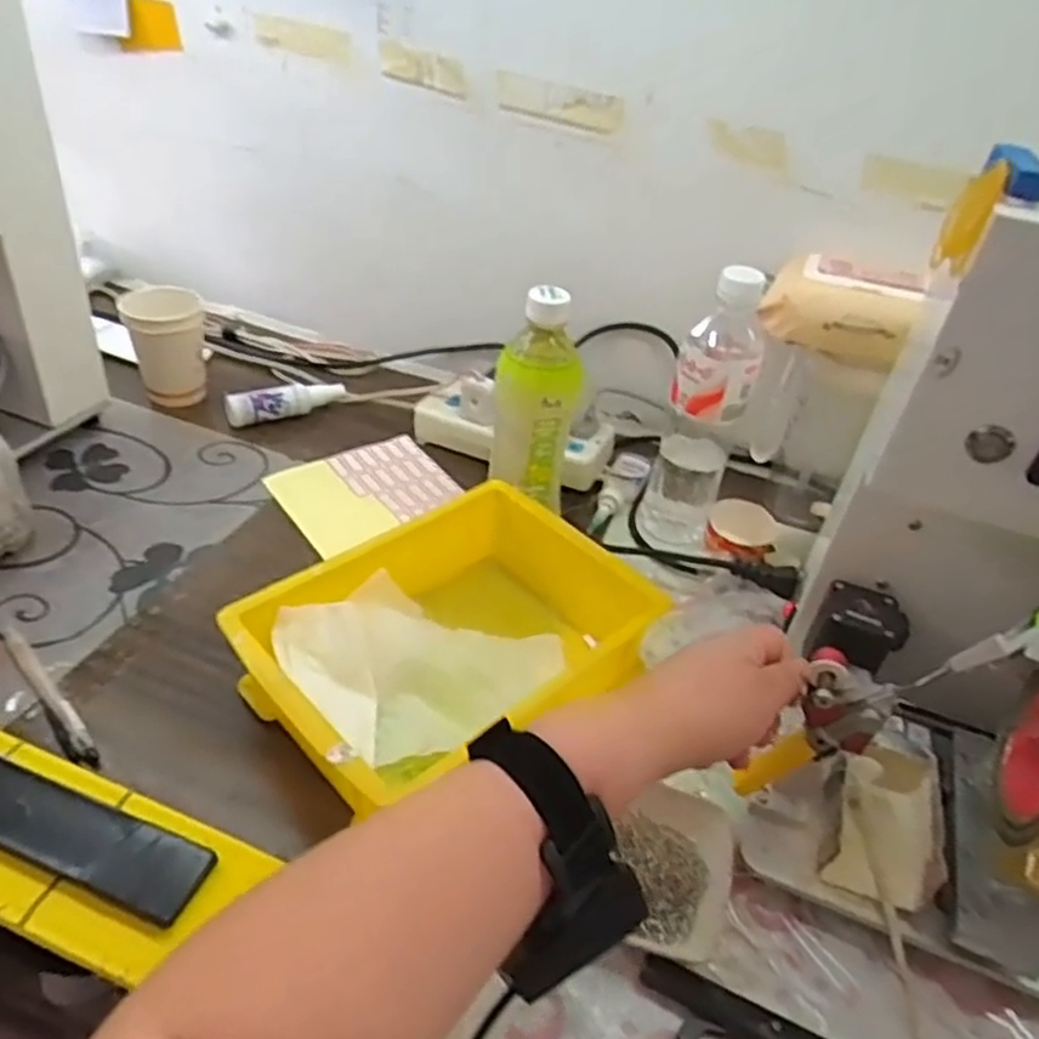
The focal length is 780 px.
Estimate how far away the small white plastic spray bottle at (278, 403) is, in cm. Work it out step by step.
Opposite edges: (225, 412), (347, 391)
Actual size across the view ~ 12.2 cm
Apparent size = sqrt((347 - 225)**2 + (412 - 391)**2) = 124 px
Distance = focal length * actual size / apparent size = 780 * 12.2 / 124 = 76.7 cm
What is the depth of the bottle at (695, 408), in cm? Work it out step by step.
Opposite edges: (749, 268), (657, 547)
Actual size across the view ~ 23.5 cm
Apparent size = sqrt((749 - 657)**2 + (547 - 268)**2) = 294 px
Distance = focal length * actual size / apparent size = 780 * 23.5 / 294 = 62.3 cm
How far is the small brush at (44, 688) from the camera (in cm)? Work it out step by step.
Opposite edges: (8, 625), (92, 769)
Actual size across the view ~ 10.7 cm
Apparent size = sqrt((92 - 8)**2 + (769 - 625)**2) = 167 px
Distance = focal length * actual size / apparent size = 780 * 10.7 / 167 = 50.0 cm
